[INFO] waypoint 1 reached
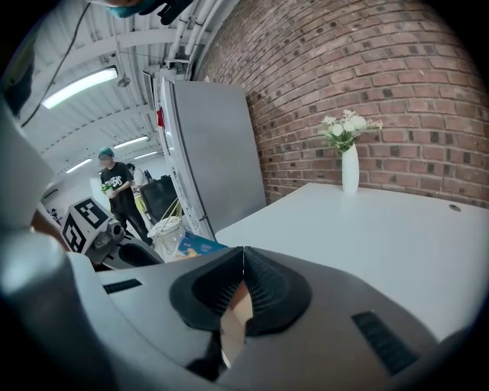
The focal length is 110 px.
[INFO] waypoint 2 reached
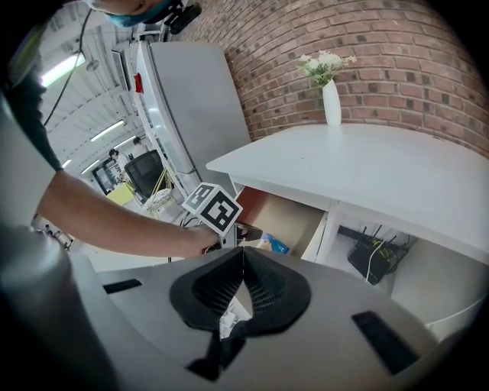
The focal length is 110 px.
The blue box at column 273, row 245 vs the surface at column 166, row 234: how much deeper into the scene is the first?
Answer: 15.8 cm
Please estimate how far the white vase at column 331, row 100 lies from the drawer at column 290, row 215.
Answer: 50.9 cm
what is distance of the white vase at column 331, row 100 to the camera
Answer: 33.7 cm
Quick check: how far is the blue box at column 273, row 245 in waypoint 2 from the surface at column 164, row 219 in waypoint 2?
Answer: 193.8 cm
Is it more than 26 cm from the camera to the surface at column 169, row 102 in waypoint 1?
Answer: yes
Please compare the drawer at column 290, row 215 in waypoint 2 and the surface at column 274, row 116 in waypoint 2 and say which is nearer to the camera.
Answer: the drawer at column 290, row 215 in waypoint 2
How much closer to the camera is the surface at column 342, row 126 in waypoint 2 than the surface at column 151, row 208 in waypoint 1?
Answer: 92.6 cm
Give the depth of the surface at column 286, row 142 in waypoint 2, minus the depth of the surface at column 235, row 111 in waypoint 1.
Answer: -38.4 cm
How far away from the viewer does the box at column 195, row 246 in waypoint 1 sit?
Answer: 16.4 cm
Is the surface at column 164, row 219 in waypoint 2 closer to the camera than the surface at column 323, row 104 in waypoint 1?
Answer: no
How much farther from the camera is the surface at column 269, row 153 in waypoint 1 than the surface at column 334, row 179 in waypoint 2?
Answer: 72.1 cm
